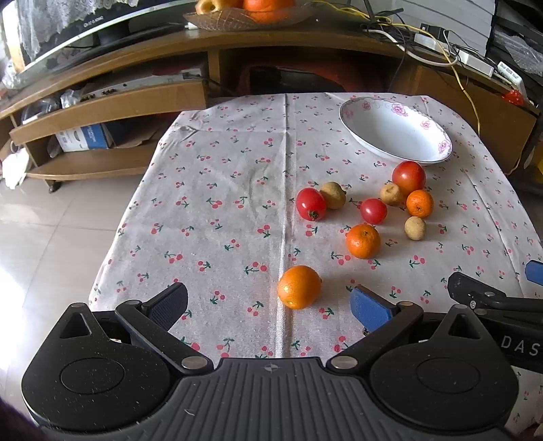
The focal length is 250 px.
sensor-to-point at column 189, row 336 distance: 7.3 inches
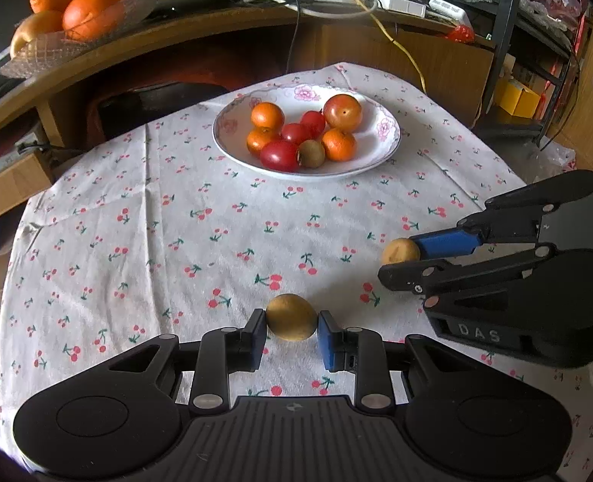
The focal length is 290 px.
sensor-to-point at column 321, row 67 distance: 15.4 inches
